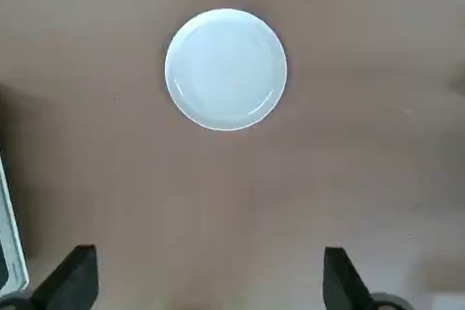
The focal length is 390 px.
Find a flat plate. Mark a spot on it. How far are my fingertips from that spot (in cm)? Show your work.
Where the fingertips would meet: pixel (212, 252), depth: about 15.6 cm
Flat plate: pixel (225, 69), depth: about 59.2 cm
Forward = object depth - fingertip depth = 59.2 - 15.6 = 43.6 cm
Right of the fingertips: about -0.4 cm
Down from the fingertips: about -14.1 cm
Distance = sqrt(forward^2 + right^2 + down^2) = sqrt(43.6^2 + (-0.4)^2 + (-14.1)^2) = 45.8 cm
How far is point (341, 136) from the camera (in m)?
0.632
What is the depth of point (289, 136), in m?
0.632
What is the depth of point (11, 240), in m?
0.633
